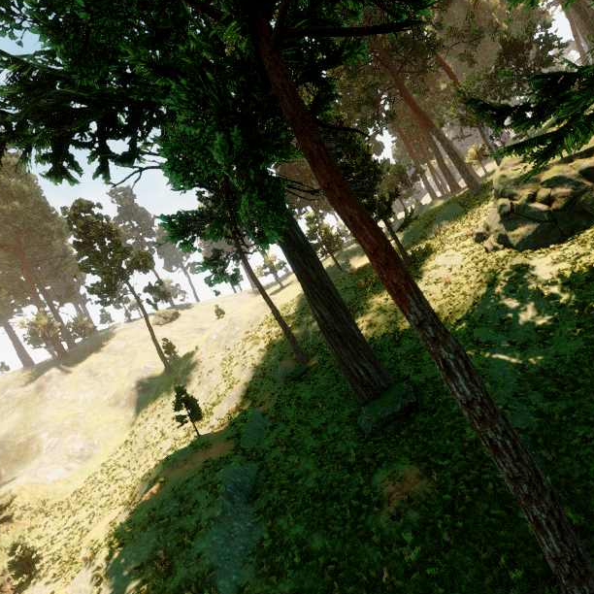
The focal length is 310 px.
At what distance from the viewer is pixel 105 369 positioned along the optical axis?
48.3 m

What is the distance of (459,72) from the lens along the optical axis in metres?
67.9

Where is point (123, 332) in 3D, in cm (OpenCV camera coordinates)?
(-3519, 724, 6281)

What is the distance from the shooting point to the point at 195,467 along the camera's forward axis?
16.5 metres

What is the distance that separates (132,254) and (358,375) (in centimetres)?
3135

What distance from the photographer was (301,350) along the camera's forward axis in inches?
975

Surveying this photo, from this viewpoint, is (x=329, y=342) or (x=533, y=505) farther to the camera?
(x=329, y=342)

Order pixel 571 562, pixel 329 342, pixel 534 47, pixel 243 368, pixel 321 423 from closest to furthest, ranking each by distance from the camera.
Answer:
pixel 571 562 < pixel 329 342 < pixel 321 423 < pixel 243 368 < pixel 534 47

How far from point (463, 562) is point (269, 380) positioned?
1923 cm

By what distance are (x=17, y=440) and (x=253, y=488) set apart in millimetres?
39717

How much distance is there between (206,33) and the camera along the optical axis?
7.12 meters

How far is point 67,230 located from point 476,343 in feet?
246

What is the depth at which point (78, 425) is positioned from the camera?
37.6 metres

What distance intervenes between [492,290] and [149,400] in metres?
36.4

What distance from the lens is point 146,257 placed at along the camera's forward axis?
38182mm

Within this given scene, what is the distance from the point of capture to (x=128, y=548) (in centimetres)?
1289

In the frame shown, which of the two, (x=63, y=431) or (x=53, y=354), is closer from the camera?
(x=63, y=431)

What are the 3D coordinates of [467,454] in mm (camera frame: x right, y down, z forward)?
(5706, 5292, 10423)

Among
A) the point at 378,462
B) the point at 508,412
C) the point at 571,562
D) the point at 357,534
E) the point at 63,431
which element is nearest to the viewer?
the point at 571,562

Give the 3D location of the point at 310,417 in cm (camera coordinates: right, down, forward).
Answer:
(73, 672, 1723)

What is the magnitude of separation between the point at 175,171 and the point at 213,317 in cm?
5783

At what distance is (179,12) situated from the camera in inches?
373

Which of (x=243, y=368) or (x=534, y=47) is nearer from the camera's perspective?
(x=243, y=368)
